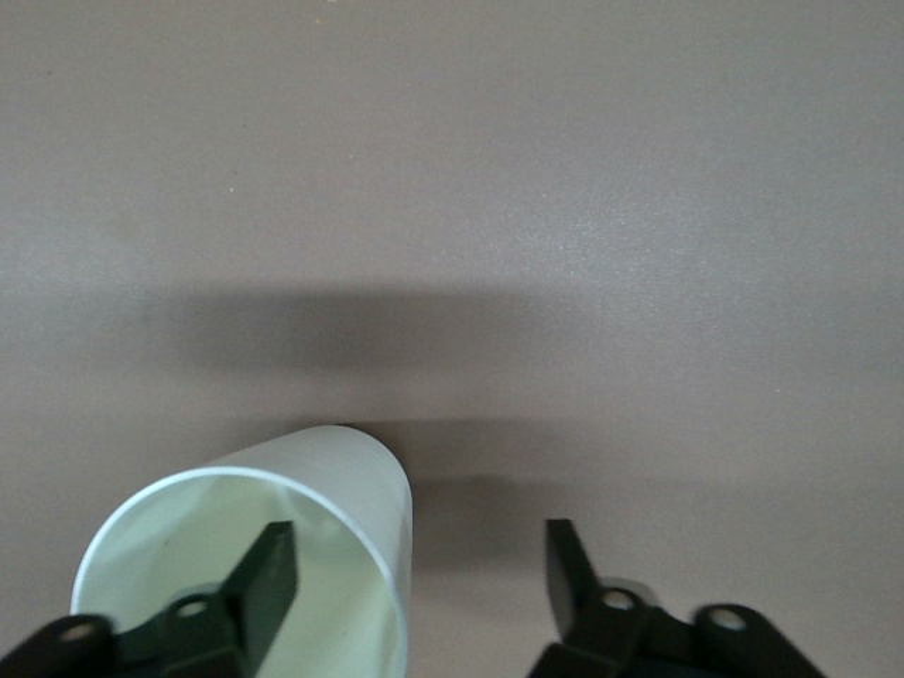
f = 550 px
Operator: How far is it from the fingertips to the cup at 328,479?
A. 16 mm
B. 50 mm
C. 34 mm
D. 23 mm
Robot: B
